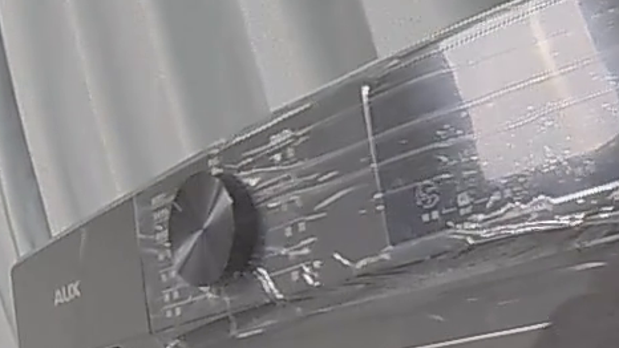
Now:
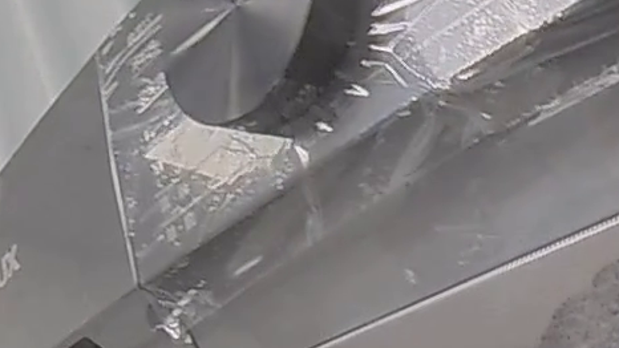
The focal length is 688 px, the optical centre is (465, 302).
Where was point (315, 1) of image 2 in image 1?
[237, 235]
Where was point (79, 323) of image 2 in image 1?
[115, 338]
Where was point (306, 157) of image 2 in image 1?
[231, 302]
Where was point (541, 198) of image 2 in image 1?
[322, 346]
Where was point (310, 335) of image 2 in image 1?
out of view
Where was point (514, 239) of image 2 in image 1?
out of view
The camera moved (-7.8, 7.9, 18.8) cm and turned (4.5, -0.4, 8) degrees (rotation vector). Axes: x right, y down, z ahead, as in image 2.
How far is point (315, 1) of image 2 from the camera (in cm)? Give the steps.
Match in image 1: (237, 235)
Lens distortion: too large to triangulate
Depth ≈ 14.0 cm
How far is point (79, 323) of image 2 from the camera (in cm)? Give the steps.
Match in image 1: (115, 338)
Lens distortion: too large to triangulate
Depth ≈ 22.4 cm
